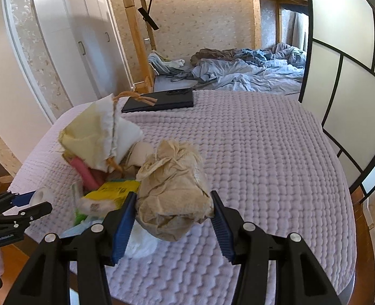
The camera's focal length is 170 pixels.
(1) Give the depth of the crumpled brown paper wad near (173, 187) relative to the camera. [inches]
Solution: 3.9 in
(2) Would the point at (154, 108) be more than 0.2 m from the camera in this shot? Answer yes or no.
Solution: yes
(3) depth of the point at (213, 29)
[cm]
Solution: 204.1 cm
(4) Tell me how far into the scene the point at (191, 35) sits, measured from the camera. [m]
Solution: 2.084 m
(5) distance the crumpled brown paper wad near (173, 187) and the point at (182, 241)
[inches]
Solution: 4.0 in
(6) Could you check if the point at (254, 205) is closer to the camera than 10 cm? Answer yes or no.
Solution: no
